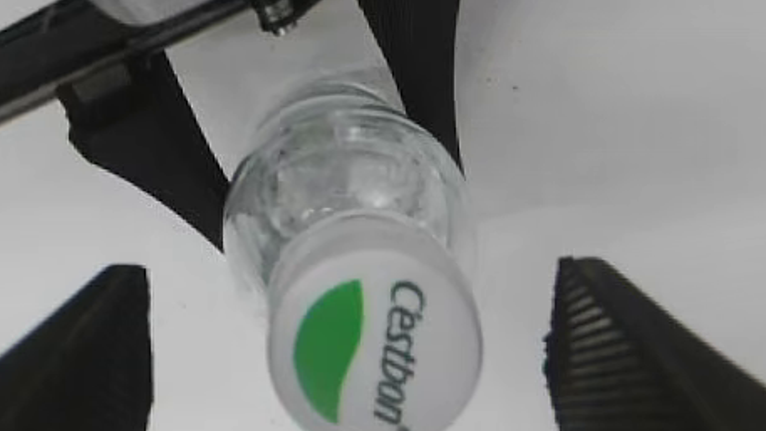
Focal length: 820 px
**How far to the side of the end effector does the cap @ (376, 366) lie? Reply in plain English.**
To line the gripper up with the cap @ (376, 366), it needs to move 0.3 cm to the right.

